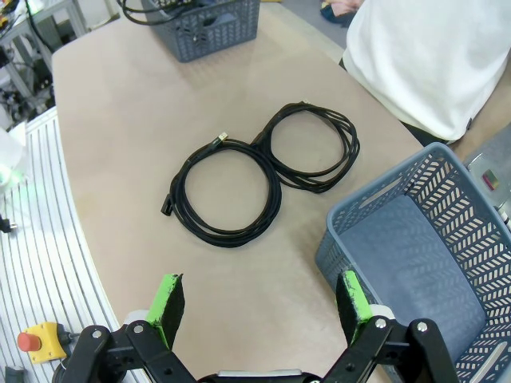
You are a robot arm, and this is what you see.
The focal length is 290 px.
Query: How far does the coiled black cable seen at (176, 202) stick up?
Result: 0.019 meters.
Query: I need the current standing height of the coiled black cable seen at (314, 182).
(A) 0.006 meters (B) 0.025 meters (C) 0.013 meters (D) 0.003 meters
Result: B
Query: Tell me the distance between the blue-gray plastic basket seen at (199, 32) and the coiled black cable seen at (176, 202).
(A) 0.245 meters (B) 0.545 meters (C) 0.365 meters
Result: C
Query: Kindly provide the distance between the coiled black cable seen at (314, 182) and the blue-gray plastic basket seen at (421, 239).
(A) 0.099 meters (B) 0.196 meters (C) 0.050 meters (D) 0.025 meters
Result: B
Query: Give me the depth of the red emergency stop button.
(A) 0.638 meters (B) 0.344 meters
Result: B
